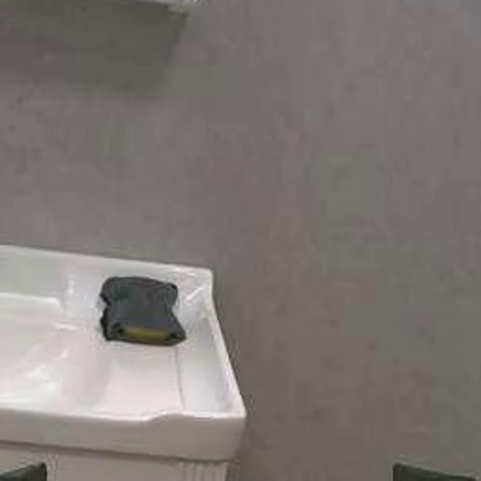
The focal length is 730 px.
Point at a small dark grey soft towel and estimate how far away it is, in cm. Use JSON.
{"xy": [139, 315], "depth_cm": 93.7}
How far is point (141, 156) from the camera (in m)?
1.039
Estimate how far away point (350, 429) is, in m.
1.172
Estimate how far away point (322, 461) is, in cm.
118.6
